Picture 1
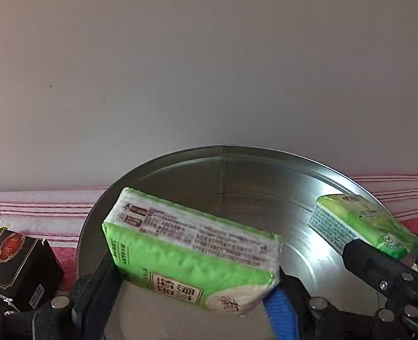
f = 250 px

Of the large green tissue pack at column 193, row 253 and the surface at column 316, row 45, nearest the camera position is the large green tissue pack at column 193, row 253.
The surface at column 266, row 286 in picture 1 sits 82 mm from the camera.
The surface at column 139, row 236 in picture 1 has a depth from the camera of 85 mm.
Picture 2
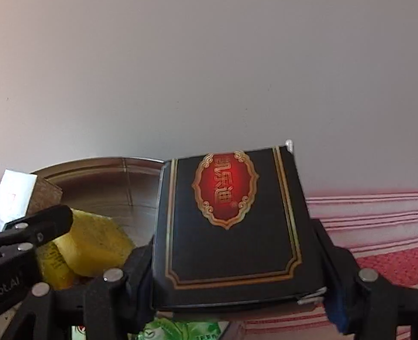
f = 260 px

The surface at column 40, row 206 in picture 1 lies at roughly 250 mm from the camera.
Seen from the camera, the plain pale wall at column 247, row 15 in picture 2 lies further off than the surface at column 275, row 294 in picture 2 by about 164 mm.
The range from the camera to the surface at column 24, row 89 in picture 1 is 244 mm.
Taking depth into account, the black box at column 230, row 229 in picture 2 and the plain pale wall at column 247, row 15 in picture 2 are 234 mm apart.
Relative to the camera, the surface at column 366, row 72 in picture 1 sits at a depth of 301 mm.
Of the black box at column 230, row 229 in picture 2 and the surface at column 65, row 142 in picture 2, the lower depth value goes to the black box at column 230, row 229 in picture 2.
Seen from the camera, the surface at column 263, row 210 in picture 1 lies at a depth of 262 mm.
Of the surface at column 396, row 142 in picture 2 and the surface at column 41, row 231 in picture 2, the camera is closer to the surface at column 41, row 231 in picture 2.
